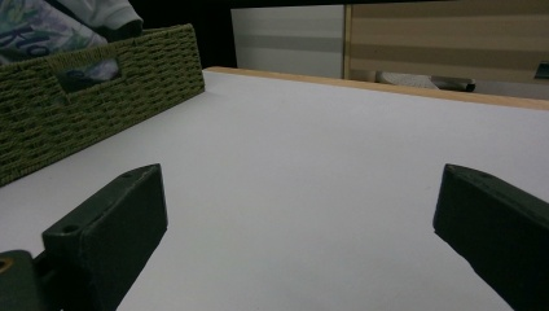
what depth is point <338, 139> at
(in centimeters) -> Estimated at 34 cm.
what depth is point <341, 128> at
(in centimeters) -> Estimated at 36 cm.
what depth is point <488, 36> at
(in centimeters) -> Estimated at 121 cm.
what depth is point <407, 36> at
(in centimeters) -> Estimated at 137 cm.
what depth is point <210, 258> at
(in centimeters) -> Estimated at 21 cm.
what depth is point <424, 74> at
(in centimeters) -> Estimated at 142 cm.
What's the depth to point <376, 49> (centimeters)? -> That's 147 cm.
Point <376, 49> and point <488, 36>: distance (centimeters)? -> The distance is about 47 cm.
